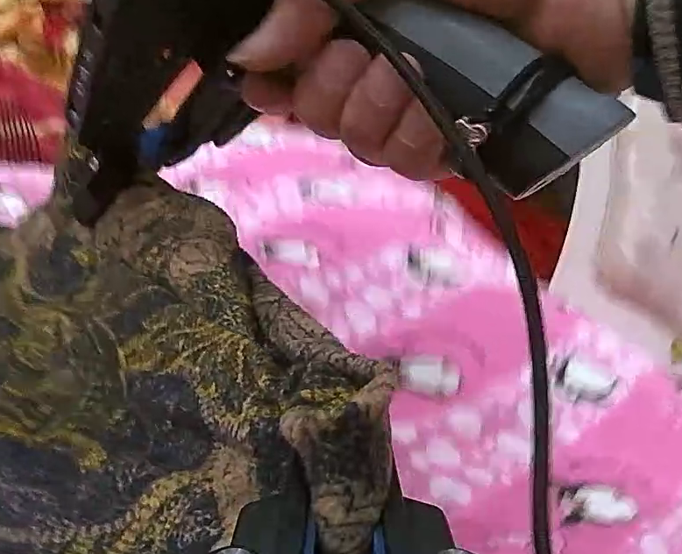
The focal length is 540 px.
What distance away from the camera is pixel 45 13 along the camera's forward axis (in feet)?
2.312

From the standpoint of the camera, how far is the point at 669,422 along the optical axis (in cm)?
32.6

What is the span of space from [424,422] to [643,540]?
14.8 centimetres

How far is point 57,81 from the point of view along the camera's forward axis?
0.691 m

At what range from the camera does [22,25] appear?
0.667m

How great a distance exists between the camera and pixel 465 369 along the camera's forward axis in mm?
335

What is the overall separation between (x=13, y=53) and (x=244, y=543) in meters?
0.830

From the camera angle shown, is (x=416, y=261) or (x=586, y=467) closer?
(x=586, y=467)

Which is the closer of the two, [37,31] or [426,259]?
[426,259]

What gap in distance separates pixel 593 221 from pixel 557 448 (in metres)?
0.389

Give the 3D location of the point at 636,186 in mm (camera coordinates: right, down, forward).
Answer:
(336, -111, 546)

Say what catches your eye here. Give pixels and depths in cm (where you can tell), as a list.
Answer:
- small brown garment (65,408)
- black cable (529,320)
- pink penguin blanket (608,443): 29.9 cm

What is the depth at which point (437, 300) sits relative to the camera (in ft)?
1.275

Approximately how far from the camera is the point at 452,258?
0.437 metres

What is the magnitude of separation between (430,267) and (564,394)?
144mm

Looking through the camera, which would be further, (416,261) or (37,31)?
(37,31)

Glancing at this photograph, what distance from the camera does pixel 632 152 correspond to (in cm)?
54.5

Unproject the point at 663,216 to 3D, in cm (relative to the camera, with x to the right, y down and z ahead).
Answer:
(35.9, -7.6, 52.5)
